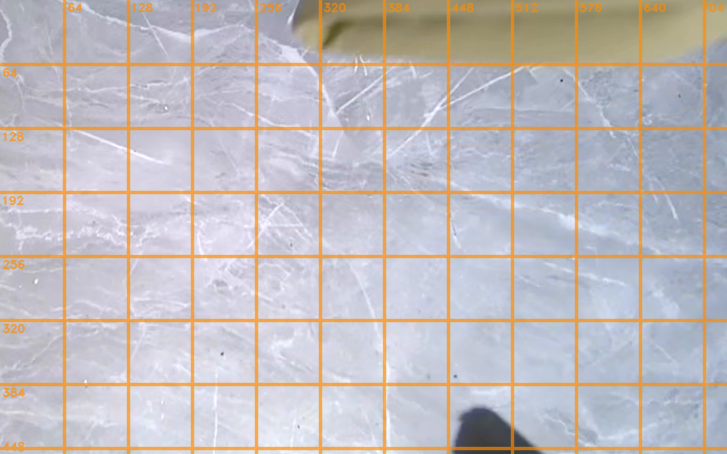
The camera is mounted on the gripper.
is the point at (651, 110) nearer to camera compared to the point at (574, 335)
no
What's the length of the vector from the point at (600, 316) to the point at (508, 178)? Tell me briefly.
That's roughly 8.9cm.
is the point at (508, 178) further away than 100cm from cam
no
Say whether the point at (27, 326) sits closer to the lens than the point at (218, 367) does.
yes
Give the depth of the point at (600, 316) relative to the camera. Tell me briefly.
About 44.6cm from the camera.
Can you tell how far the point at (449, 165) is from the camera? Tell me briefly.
I'd say 41.9cm.
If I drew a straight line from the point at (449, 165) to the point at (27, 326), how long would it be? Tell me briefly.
About 26.5cm.
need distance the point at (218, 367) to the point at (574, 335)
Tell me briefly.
Approximately 21.6cm.
